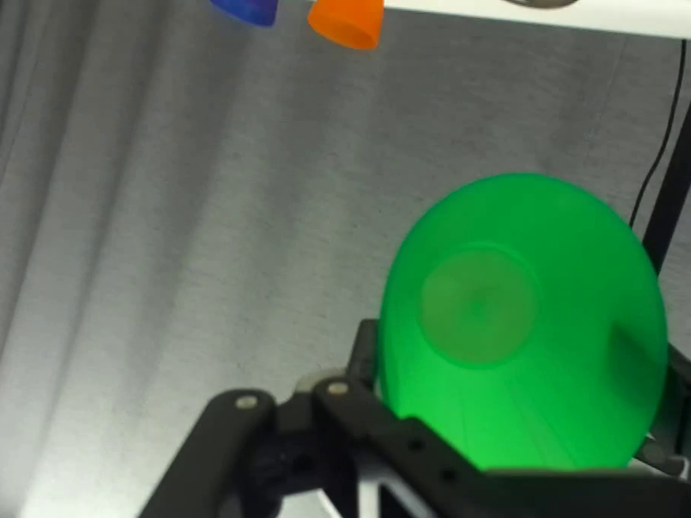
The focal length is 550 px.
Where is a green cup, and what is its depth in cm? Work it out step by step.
Position in the image: (525, 333)
Opposite edges: (380, 320), (665, 322)
Apparent span = sqrt((665 - 380)^2 + (322 - 320)^2) = 285 px
Actual span: about 7.4 cm
Distance = focal length * actual span / apparent span = 550 * 7.4 / 285 = 14.3 cm
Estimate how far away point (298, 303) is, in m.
1.301
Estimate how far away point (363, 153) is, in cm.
124.0
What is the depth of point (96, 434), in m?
1.667
